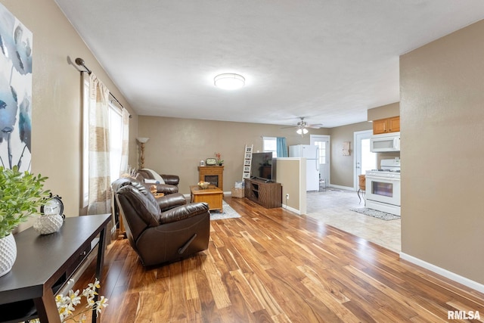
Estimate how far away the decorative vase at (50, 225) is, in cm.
117.6
